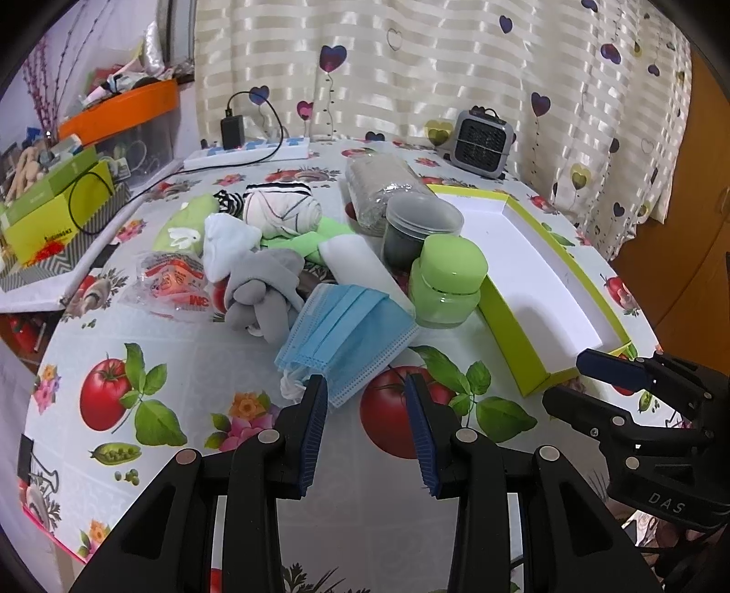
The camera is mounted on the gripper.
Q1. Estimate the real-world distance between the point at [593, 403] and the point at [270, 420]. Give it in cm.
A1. 19

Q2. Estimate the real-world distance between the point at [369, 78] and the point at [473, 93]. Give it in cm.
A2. 25

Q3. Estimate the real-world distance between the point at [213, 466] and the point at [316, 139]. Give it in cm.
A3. 67

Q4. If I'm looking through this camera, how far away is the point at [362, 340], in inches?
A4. 7

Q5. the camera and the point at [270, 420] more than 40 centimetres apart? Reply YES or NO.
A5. NO

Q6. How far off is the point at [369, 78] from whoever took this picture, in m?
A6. 0.44

